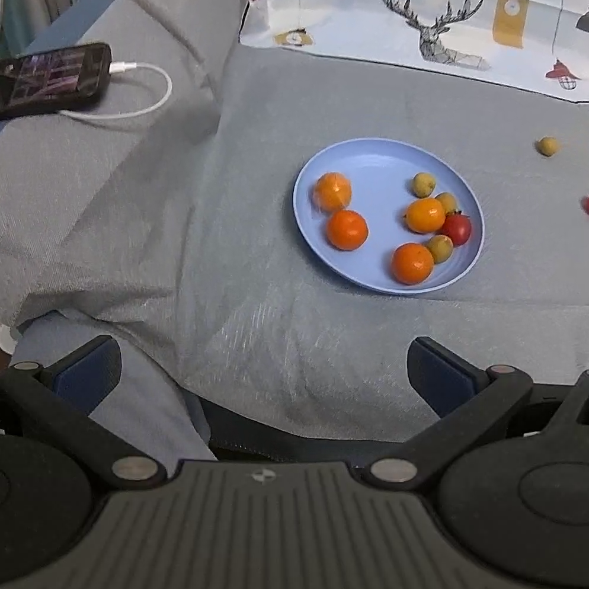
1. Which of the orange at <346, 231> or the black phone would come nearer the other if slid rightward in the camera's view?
the black phone
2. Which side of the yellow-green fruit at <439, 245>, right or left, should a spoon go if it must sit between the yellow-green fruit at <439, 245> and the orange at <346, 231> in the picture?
left
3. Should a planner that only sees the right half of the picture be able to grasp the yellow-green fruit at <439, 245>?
yes
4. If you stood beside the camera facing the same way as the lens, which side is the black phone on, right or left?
left
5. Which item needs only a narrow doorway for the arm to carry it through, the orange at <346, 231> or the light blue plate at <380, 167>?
the orange
